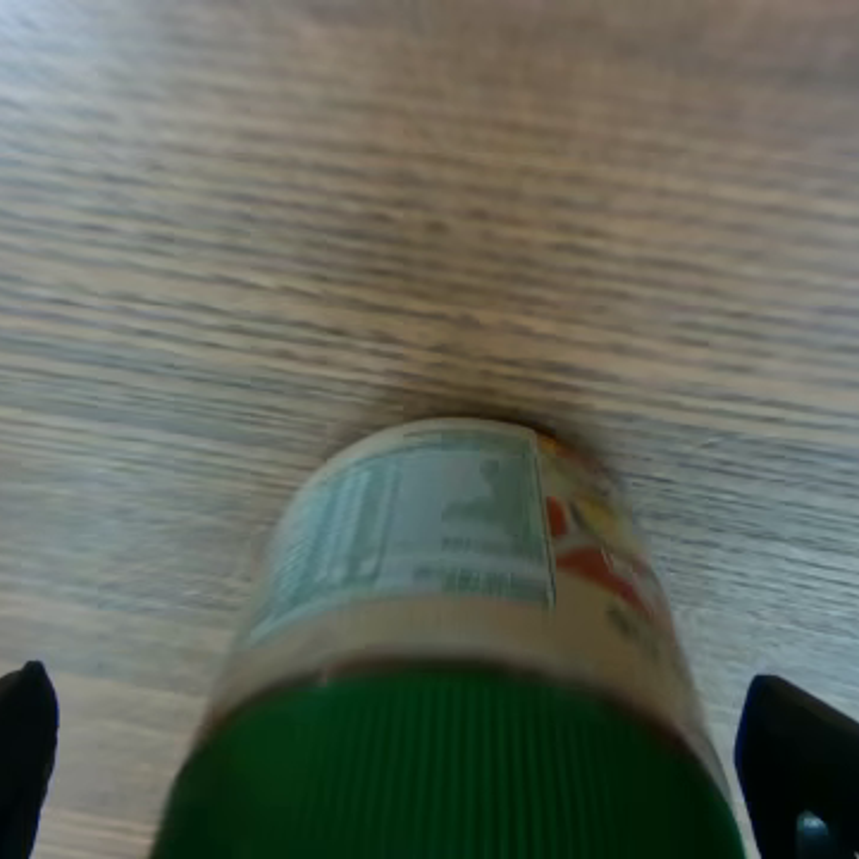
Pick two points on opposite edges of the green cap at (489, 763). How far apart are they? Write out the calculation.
Physical span ~ 5.1 cm
Edges: (187, 763), (695, 763)
Span in pixels = 695 - 187 = 508 px
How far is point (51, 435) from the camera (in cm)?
14.3
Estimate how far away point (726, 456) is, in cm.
13.2
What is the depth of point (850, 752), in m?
0.07
